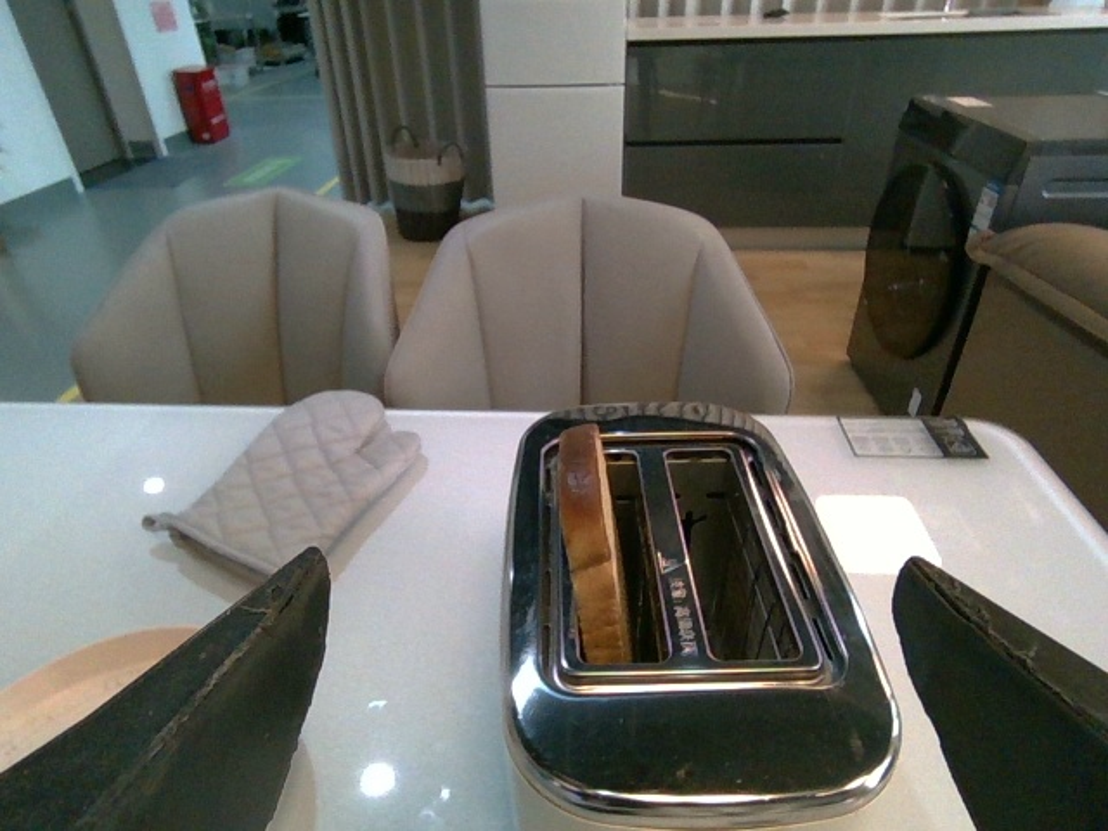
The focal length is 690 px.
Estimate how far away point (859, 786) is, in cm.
22.7
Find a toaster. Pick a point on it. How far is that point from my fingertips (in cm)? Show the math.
Where the fingertips would meet: at (608, 578), depth ≈ 10.0 cm
Toaster: at (693, 691), depth ≈ 25.5 cm
Forward = object depth - fingertip depth = 25.5 - 10.0 = 15.5 cm
Right of the fingertips ≈ 4.4 cm
Down from the fingertips ≈ 7.7 cm
Straight-line distance = √(forward² + right² + down²) = √(15.5² + 4.4² + 7.7²) = 17.9 cm
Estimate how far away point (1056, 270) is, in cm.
127.6
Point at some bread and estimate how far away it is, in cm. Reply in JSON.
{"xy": [594, 539], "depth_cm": 28.2}
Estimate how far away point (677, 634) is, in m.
0.28
